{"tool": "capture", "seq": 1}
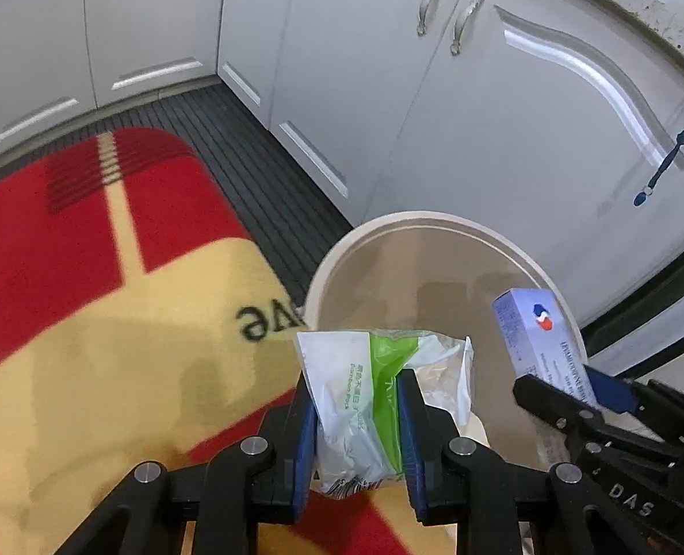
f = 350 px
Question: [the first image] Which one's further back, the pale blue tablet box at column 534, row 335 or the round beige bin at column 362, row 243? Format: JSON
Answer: {"result": "round beige bin"}

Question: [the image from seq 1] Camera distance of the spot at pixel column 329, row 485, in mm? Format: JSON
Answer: {"result_mm": 97}

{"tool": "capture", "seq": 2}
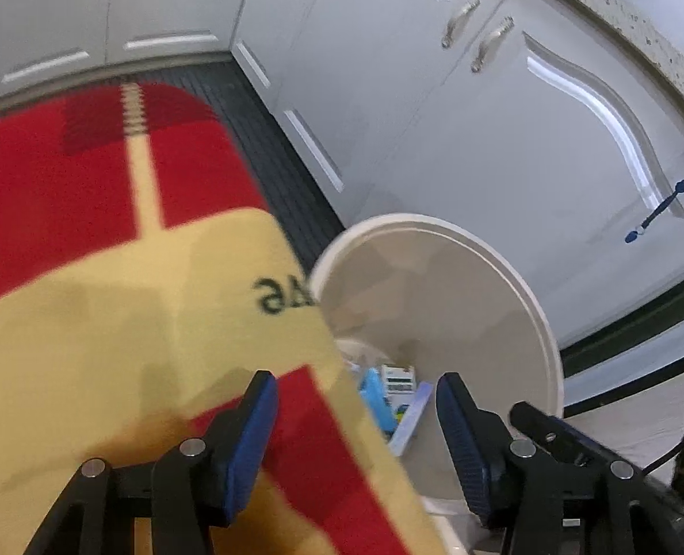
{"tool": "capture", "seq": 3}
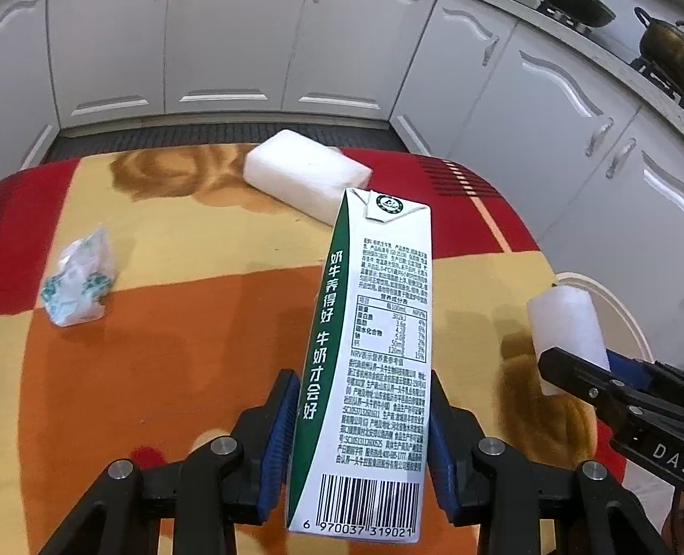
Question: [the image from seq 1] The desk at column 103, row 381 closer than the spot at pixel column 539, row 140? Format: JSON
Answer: {"result": true}

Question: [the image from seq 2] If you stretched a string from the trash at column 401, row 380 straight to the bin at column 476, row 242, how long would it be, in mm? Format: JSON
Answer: {"result_mm": 233}

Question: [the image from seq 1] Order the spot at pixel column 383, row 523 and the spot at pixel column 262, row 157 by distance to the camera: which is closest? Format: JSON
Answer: {"result": "spot at pixel column 383, row 523"}

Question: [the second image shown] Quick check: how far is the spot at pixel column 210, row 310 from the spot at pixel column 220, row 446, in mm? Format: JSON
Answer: {"result_mm": 75}

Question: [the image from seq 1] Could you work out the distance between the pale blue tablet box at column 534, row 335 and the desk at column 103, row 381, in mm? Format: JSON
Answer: {"result_mm": 213}

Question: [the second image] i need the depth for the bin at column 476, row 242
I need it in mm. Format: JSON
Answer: {"result_mm": 344}

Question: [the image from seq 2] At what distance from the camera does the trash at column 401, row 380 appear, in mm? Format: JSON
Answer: {"result_mm": 480}

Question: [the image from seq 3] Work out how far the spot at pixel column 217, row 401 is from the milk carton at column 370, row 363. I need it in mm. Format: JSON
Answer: {"result_mm": 115}

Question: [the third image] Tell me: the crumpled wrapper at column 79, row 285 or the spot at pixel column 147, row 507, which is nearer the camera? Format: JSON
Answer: {"result": "spot at pixel column 147, row 507"}

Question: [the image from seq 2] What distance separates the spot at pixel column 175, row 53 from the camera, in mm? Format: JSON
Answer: {"result_mm": 982}

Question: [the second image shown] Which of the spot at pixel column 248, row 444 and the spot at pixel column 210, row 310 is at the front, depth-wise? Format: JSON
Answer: {"result": "spot at pixel column 248, row 444"}

